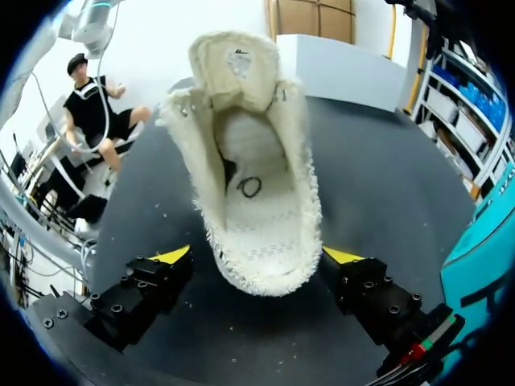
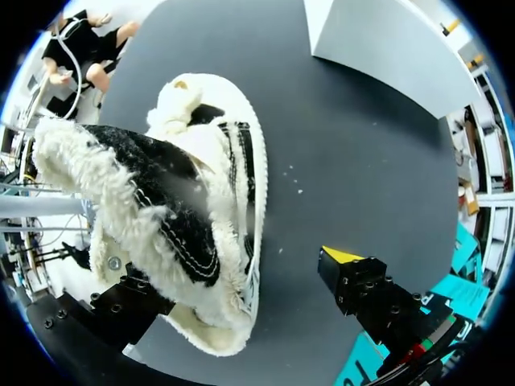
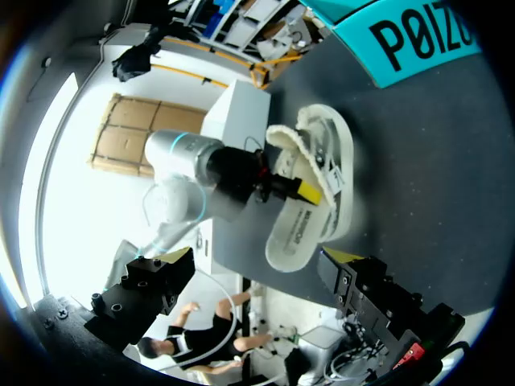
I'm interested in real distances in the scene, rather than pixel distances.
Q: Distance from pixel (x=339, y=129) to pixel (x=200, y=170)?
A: Roughly 25.0 cm.
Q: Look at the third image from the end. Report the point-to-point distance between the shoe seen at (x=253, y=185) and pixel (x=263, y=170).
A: Roughly 2.1 cm.
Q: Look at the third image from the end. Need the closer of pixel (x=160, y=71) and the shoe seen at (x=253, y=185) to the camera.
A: The shoe seen at (x=253, y=185).
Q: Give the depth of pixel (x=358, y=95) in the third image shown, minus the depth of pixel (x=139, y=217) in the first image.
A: 10.2 cm.
